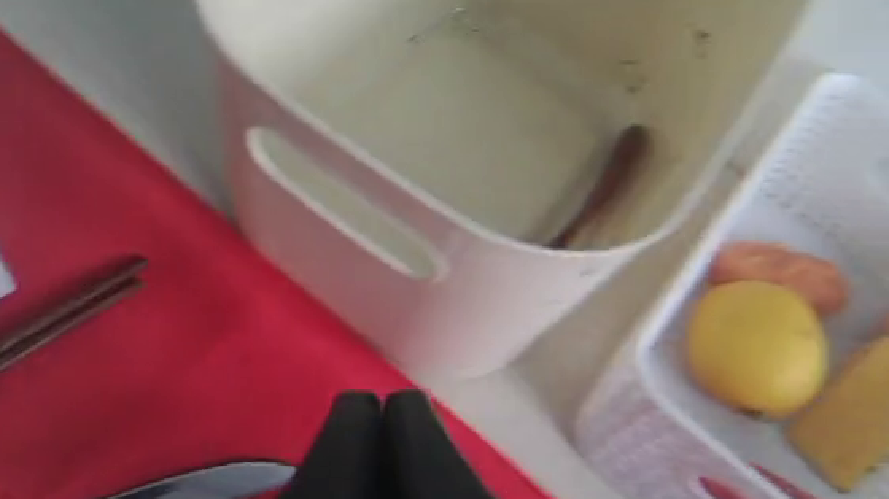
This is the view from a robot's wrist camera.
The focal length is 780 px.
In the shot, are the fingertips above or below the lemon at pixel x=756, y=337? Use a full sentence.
The fingertips appear below the lemon at pixel x=756, y=337 in the shot.
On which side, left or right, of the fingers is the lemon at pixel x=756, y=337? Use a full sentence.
With respect to the fingers, the lemon at pixel x=756, y=337 is located on the right.
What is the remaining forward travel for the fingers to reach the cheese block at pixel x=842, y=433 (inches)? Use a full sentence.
Only counting the approach direction, the cheese block at pixel x=842, y=433 is forward of the fingertip plane by 7.3 in.
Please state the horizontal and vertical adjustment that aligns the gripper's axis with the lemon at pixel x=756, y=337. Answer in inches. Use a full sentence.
Move the gripper 6.3 in to the right and 3.3 in down.
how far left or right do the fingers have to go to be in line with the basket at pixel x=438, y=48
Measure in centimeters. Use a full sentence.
The side offset from the fingertips to the basket at pixel x=438, y=48 works out to 3.8 cm to the right.
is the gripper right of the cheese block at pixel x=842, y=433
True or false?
False
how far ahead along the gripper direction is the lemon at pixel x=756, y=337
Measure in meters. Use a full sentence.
Along the tool axis, the lemon at pixel x=756, y=337 sits beyond the tool tip by 0.191 m.
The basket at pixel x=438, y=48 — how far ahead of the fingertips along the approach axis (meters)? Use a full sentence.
Along the gripper's pointing direction, the basket at pixel x=438, y=48 lies ahead of the fingertips by 0.357 m.
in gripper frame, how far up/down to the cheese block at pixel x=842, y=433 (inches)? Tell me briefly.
It's 4.9 in down.
